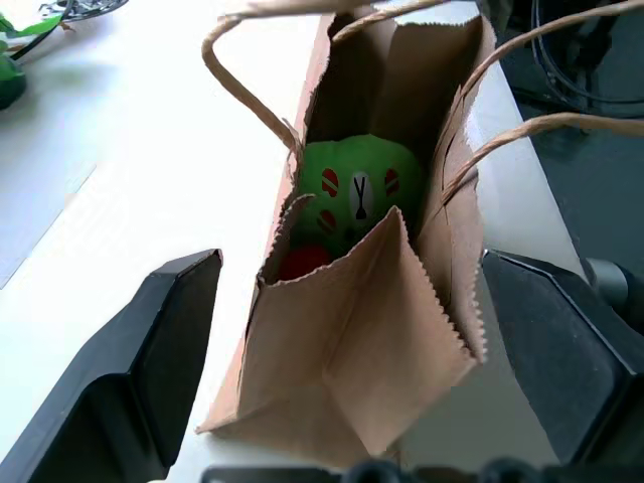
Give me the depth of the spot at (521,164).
Close to 29.4cm.
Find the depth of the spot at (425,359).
About 9.3cm from the camera.
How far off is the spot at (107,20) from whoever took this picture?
About 43.3cm from the camera.
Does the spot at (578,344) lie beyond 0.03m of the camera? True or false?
True.
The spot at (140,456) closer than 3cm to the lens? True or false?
False.
